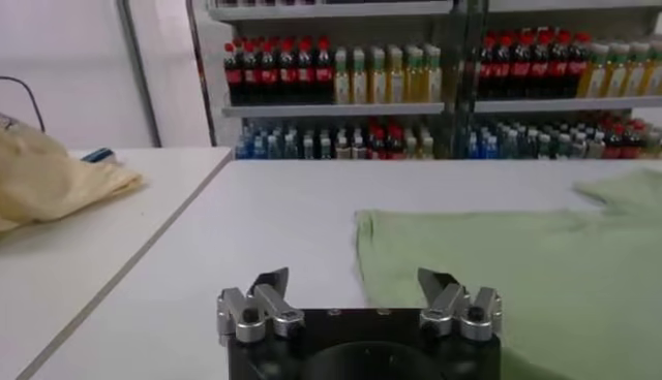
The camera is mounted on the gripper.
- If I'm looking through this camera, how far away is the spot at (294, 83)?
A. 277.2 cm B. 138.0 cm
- B
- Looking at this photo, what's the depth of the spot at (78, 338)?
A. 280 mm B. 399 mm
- A
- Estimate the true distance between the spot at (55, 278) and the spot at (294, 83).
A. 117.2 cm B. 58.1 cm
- A
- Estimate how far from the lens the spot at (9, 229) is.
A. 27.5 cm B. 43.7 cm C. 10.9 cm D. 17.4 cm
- B
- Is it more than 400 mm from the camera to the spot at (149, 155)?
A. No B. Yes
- B
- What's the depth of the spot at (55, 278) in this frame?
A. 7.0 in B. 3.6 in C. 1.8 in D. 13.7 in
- D
